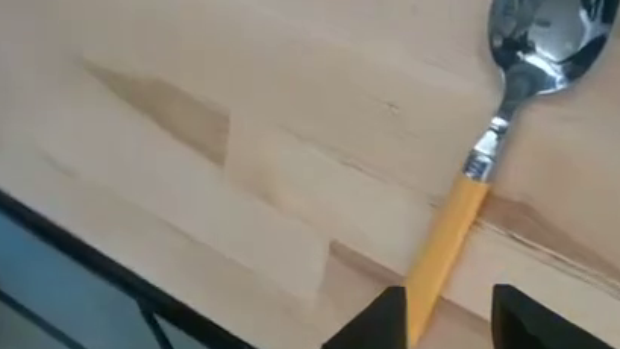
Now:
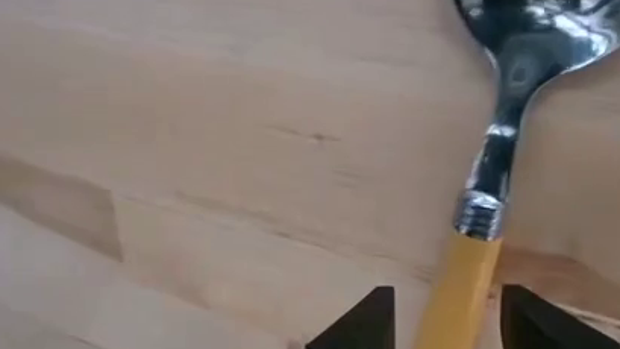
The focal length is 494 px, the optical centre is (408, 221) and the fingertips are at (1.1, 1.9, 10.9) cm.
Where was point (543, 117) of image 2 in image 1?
[525, 118]
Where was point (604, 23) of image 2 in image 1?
[563, 71]
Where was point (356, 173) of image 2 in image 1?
[407, 131]
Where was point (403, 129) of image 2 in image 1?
[442, 109]
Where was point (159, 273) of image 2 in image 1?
[249, 180]
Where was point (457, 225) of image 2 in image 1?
[464, 170]
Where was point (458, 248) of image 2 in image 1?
[462, 186]
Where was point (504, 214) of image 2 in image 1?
[492, 169]
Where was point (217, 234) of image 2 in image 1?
[301, 157]
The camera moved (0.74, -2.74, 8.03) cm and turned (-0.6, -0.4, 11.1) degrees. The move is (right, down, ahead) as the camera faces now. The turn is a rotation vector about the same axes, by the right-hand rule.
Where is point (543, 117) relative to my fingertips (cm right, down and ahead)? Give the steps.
Same point in image 1: (525, 118)
Lens distortion: small
With the camera's turn undone = (525, 118) rotated by (0.6, 0.4, -11.1) degrees = (506, 91)
Shift in x = 506 − 543 = -37 px
Pixels from centre = 506 − 408 = 98 px
Depth = (focal length × move right − pixels from centre × move ahead) / shift = (494 × 0.74 − 98 × 8.03) / (-37) = (365.56 − 786.94) / (-37) = -421.38 / (-37) = 11.4 cm
Right of the camera = (x − centre x) × depth / focal length = (543 − 408) × 11.4 / 494 = 3.1 cm
Down from the camera = (y − centre y) × depth / focal length = (117 − 221) × 11.4 / 494 = -2.4 cm
Offset = (right, down, depth) − fingertips = (3.1, -2.4, 11.4) − (1.1, 1.9, 10.9) = (2.0, -4.3, 0.5) cm
Would closing now pinch that exact spot? no
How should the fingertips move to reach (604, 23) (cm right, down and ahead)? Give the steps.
Same point in image 1: (563, 71)
Lens distortion: small
With the camera's turn undone = (563, 71) rotated by (0.6, 0.4, -11.1) degrees = (535, 37)
Shift in x = 535 − 604 = -69 px
Pixels from centre = 535 − 408 = 127 px
Depth = (focal length × move right − pixels from centre × move ahead) / shift = (494 × 0.74 − 127 × 8.03) / (-69) = (365.56 − 1019.81) / (-69) = -654.25 / (-69) = 9.5 cm
Right of the camera = (x − centre x) × depth / focal length = (604 − 408) × 9.5 / 494 = 3.8 cm
Down from the camera = (y − centre y) × depth / focal length = (23 − 221) × 9.5 / 494 = -3.8 cm
Offset = (right, down, depth) − fingertips = (3.8, -3.8, 9.5) − (1.1, 1.9, 10.9) = (2.7, -5.7, -1.4) cm
Would closing now pinch that exact spot? no
